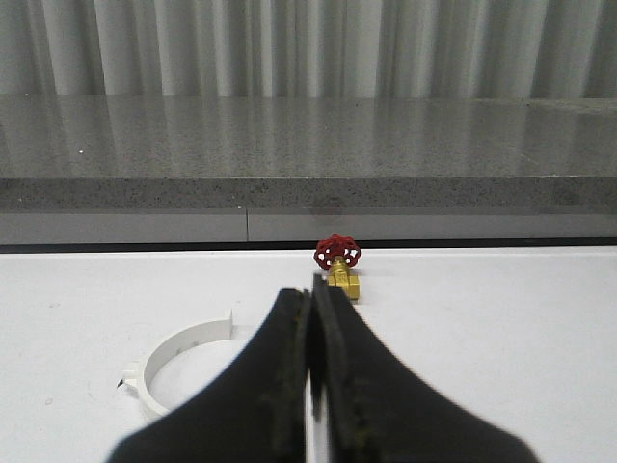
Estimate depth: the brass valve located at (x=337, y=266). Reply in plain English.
The distance between the lens and the brass valve located at (x=337, y=266) is 50.4 centimetres.
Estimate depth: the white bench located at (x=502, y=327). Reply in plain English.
The distance between the lens and the white bench located at (x=502, y=327) is 44.6 centimetres.
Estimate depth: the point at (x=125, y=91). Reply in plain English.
The distance between the lens and the point at (x=125, y=91) is 107.7 centimetres.
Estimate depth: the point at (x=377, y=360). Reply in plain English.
The distance between the lens and the point at (x=377, y=360) is 8.4 centimetres.
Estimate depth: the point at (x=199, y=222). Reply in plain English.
The distance between the lens and the point at (x=199, y=222) is 58.6 centimetres.
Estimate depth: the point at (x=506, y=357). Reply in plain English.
The distance between the lens and the point at (x=506, y=357) is 40.7 centimetres.
